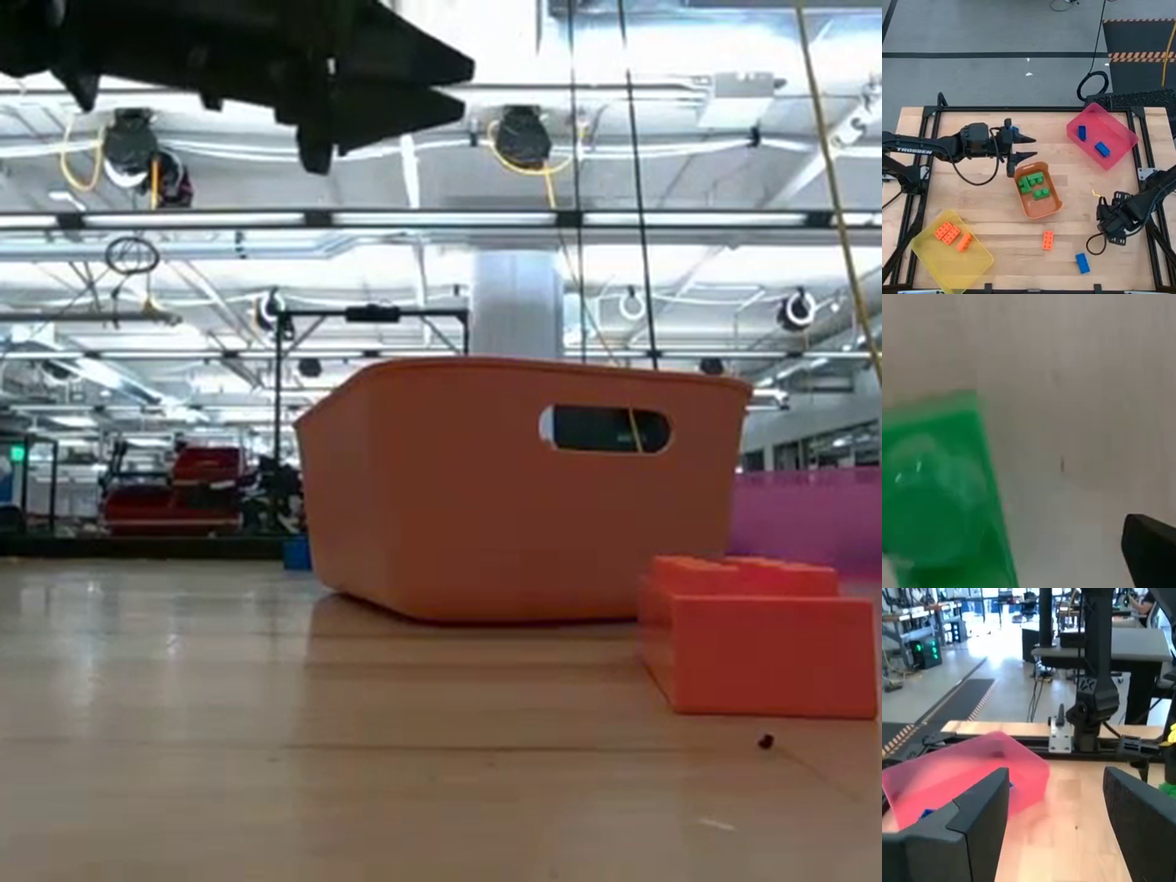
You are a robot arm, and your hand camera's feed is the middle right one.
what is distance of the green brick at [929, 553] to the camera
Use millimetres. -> 83 millimetres
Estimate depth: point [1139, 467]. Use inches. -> 4.9 inches
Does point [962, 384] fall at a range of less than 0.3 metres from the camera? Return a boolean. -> True
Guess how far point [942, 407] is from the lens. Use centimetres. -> 9.8 centimetres
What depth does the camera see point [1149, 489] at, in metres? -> 0.128 metres
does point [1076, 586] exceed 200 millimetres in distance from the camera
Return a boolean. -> False
